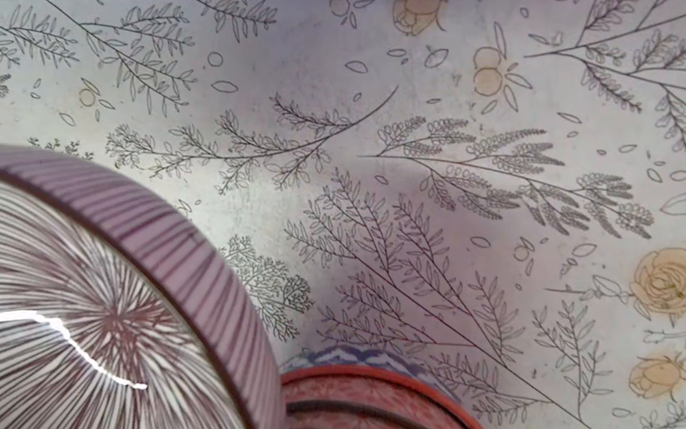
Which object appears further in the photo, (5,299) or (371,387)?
(371,387)

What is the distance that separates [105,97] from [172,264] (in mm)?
173

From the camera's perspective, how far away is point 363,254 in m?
0.234

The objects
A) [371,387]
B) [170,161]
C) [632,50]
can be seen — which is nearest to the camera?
[371,387]

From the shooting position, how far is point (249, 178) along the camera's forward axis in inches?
8.94

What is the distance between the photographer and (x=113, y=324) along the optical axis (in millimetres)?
135

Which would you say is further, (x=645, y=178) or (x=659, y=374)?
(x=659, y=374)

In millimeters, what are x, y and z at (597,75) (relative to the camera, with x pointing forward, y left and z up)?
(209, -93, 50)

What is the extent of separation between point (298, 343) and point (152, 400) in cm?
11.4

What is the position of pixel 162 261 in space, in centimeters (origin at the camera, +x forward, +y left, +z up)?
(7.7, 2.8, -0.7)

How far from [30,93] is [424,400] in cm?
20.5

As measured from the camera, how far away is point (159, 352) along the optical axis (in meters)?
0.135

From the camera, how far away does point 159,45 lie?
0.213 metres

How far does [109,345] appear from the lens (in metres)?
0.137

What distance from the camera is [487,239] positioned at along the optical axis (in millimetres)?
229

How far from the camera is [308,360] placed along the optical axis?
248mm

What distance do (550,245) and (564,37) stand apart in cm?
7.7

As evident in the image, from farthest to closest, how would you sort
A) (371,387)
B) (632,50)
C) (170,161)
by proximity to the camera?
(170,161)
(632,50)
(371,387)

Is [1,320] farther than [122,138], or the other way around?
[122,138]

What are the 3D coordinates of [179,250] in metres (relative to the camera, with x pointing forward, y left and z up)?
(0.082, 0.027, -0.005)

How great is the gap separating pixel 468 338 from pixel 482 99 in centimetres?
9.7

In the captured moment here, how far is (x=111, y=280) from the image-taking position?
129 millimetres

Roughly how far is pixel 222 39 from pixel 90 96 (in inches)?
2.61
